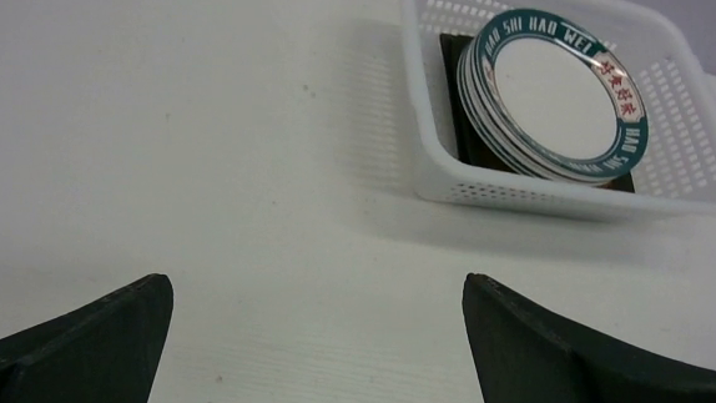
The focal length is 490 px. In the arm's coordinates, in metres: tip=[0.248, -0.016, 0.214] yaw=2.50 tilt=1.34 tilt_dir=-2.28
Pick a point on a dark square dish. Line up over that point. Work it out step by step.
Dark square dish: pixel (453, 89)
Going straight down, the gripper lands at: (241, 386)
Error right in the image ≈ 0.191 m
Error up in the image ≈ 0.297 m
Image right, in the arm's axes = (cos(yaw), sin(yaw)) = (cos(2.50), sin(2.50)) = (-0.801, 0.598)
Image up, in the arm's axes = (-sin(yaw), cos(yaw)) = (-0.598, -0.801)
Move = error right × image right + error up × image up = 0.191 × (-0.801, 0.598) + 0.297 × (-0.598, -0.801) = (-0.331, -0.124) m
Target = tip + move = (0.248, -0.016) + (-0.331, -0.124) = (-0.083, -0.140) m
Distance to move = √((-0.331)² + (-0.124)²) = 0.353 m
Lined up to begin with (within 0.02 m)? 0.353 ≥ 0.02, so no
